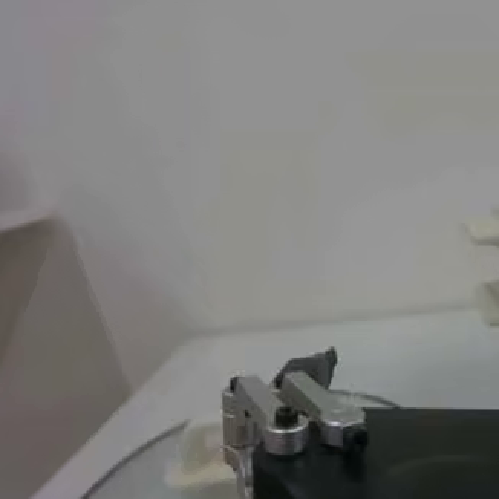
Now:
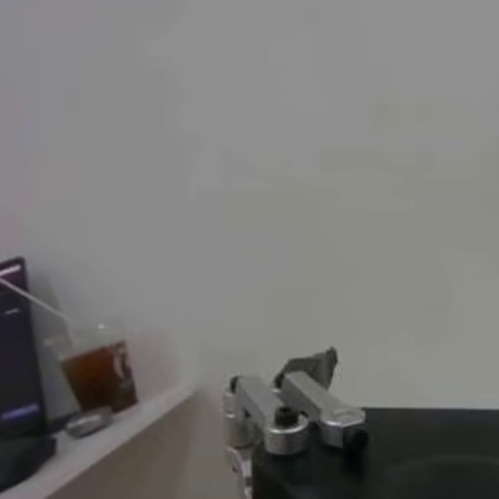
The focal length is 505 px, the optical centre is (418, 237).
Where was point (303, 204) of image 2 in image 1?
[199, 47]
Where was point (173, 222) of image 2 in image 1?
[46, 31]
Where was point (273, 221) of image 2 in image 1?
[162, 57]
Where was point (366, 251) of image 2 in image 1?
[257, 113]
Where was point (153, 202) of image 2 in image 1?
[23, 2]
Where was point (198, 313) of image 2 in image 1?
[62, 137]
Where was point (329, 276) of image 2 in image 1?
[214, 129]
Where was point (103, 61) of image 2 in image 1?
out of view
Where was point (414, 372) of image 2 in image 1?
[283, 243]
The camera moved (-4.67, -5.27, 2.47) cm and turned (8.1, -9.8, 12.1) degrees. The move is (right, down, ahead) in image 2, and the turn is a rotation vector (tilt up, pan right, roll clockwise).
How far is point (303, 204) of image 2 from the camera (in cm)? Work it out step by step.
In image 1: (199, 47)
Lens distortion: small
With the camera's turn undone = (199, 47) rotated by (-8.1, 9.8, -12.1) degrees = (277, 169)
Parallax in y = 169 - 204 = -35 px
Pixels from centre = 169 - 237 = -68 px
Depth = (focal length * move down - pixels from centre * move ahead) / parallax = (505 * (-5.27) - (-68) * 2.47) / (-35) = (-2661.35 - (-167.96)) / (-35) = -2493.39 / (-35) = 71.2 cm
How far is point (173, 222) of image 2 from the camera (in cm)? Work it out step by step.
In image 1: (46, 31)
Lens distortion: too large to triangulate
Estimated depth ≈ 72.9 cm
